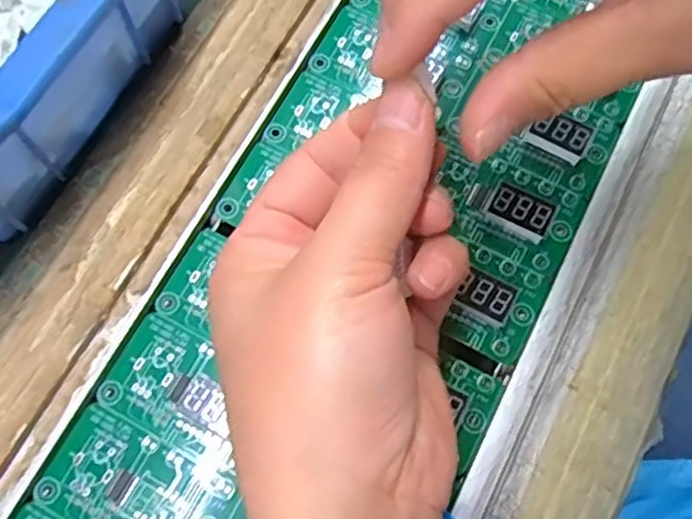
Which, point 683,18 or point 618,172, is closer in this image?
point 683,18

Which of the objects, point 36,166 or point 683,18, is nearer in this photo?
point 683,18

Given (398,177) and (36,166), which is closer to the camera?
(398,177)

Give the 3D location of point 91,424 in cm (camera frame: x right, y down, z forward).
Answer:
(-8.8, 5.7, 23.4)

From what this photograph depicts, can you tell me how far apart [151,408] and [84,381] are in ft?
0.082

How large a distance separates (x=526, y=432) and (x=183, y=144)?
0.162m

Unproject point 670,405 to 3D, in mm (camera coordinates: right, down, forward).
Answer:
(200, 90, 417)

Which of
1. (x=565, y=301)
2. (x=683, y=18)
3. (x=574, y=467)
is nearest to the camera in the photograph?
(x=683, y=18)

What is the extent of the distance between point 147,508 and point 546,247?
169 mm

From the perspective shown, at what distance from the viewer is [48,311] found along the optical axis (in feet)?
0.770

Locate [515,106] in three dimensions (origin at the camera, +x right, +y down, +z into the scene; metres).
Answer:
(0.043, -0.039, 0.173)

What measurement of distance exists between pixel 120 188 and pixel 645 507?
1.198 ft

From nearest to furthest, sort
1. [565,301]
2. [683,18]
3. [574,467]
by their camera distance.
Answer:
[683,18], [574,467], [565,301]

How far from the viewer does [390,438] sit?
156 millimetres

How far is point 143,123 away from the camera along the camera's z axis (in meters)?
0.259

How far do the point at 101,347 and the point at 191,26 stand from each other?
0.132 meters

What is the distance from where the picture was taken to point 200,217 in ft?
0.836

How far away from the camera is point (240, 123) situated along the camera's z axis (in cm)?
26.5

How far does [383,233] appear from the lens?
0.166m

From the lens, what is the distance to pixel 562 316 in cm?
24.0

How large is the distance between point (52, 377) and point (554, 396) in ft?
0.553

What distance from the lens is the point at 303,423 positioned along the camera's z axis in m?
0.150

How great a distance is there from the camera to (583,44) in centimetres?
16.6
